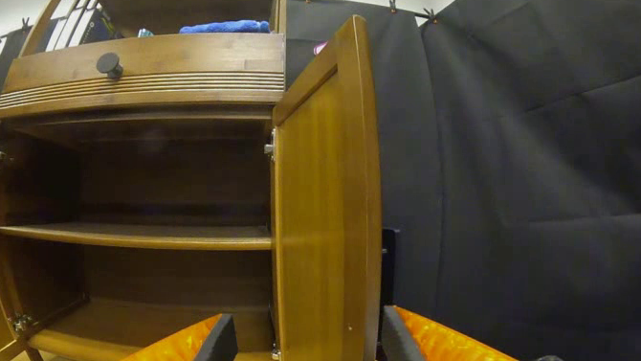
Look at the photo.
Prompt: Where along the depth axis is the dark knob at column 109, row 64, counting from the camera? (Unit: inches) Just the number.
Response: 14.1

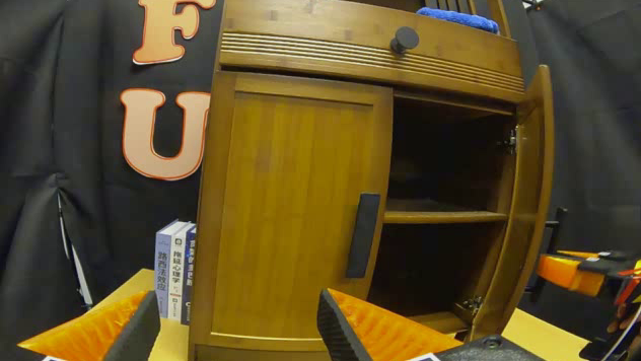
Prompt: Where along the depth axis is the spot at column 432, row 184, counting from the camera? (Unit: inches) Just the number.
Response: 33.3

